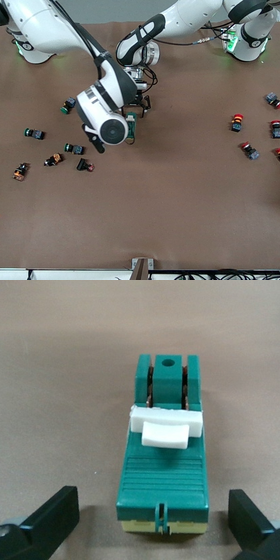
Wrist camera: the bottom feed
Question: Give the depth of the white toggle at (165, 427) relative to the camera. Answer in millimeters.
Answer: roughly 134 mm

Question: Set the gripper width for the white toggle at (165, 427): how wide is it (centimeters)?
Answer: roughly 1.2 cm

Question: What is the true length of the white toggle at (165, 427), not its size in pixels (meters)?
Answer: roughly 0.023 m

